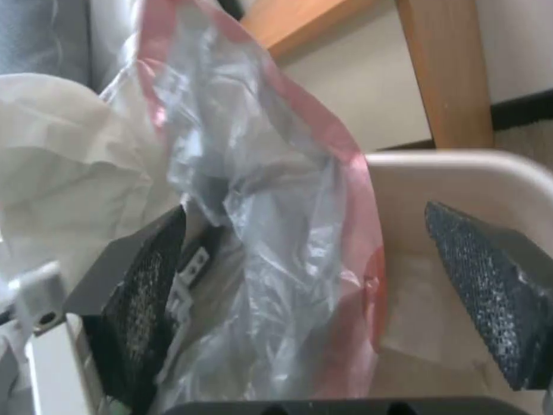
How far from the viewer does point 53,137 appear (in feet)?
1.197

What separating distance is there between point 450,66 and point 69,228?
1.760 feet

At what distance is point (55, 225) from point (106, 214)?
62mm

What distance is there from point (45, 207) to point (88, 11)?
1.317 feet

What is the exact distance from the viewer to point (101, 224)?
1.381 ft

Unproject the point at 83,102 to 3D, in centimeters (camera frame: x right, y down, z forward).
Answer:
(-26.9, -11.0, 40.2)

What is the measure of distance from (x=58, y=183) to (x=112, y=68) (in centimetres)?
32.7

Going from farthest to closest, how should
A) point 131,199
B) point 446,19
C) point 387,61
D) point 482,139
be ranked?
1. point 482,139
2. point 131,199
3. point 446,19
4. point 387,61

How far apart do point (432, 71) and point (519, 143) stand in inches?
17.15

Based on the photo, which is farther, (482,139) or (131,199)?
(482,139)

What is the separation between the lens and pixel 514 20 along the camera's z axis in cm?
51.9

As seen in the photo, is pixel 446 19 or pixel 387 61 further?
pixel 446 19

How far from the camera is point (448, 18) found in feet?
1.253

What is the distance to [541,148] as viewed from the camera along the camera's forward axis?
0.566 m

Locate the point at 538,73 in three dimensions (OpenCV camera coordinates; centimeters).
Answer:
(51.3, -19.7, 55.3)

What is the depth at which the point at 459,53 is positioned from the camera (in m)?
0.420

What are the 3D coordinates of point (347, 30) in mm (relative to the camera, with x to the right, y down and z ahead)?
(80, -150, 322)

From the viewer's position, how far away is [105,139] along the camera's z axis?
1.359 ft

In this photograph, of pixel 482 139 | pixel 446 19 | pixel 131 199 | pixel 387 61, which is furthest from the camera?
pixel 482 139

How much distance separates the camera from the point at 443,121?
347 millimetres

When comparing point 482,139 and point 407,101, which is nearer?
point 407,101

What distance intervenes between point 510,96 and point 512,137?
2.61 inches

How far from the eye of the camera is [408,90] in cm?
33.1
